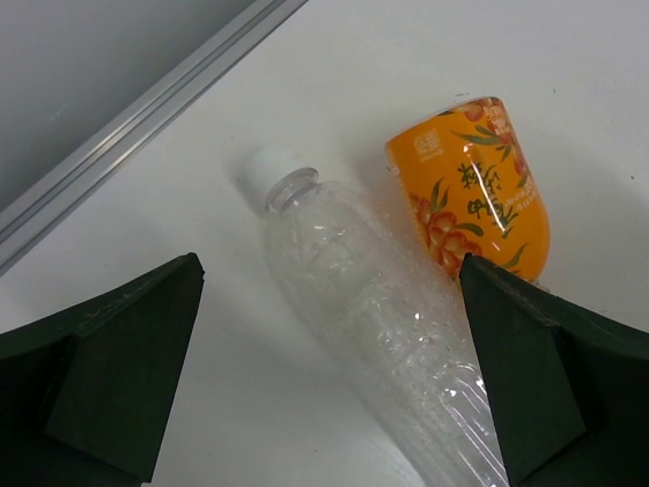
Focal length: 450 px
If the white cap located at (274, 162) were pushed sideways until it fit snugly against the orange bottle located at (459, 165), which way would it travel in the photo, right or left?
right
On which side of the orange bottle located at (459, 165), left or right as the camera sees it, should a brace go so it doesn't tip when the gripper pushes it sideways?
right
